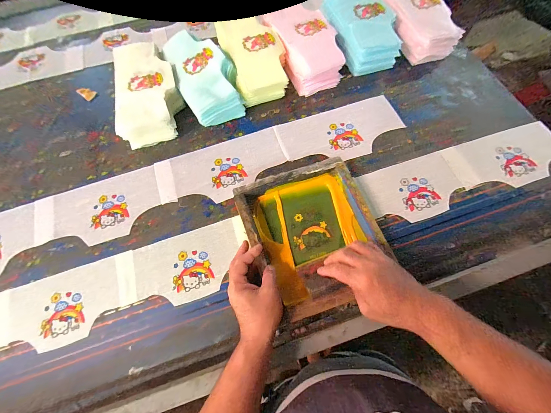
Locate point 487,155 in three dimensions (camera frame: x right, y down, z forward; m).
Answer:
(0.490, -0.119, 0.564)

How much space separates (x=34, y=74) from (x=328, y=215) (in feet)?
3.036

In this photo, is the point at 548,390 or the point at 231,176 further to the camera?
the point at 231,176

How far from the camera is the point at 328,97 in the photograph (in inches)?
25.58

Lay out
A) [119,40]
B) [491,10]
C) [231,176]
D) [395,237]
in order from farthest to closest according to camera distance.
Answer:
[491,10]
[119,40]
[231,176]
[395,237]

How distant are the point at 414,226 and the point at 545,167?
13.31 inches

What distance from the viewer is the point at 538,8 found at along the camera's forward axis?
102.3 centimetres

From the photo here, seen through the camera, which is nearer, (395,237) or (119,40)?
(395,237)

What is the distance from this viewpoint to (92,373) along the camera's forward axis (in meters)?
0.470

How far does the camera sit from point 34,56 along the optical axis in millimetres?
738

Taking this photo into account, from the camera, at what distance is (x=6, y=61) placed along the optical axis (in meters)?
0.731

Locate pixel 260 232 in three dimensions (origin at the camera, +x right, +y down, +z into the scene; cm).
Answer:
(-3.1, 5.5, 51.2)

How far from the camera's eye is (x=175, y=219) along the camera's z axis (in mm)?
537

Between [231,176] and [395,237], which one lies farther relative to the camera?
[231,176]

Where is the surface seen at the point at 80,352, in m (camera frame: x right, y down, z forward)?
(-0.365, 0.275, 0.457)

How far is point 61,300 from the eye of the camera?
478 millimetres

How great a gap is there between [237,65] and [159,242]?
0.473 metres

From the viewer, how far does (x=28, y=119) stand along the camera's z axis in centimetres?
64.0

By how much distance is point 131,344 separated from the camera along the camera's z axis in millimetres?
453

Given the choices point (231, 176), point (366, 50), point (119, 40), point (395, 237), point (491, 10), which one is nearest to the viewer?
point (395, 237)

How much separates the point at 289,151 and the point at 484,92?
1.781 ft

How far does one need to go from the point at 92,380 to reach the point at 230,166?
1.685 feet

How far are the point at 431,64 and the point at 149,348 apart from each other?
0.973 meters
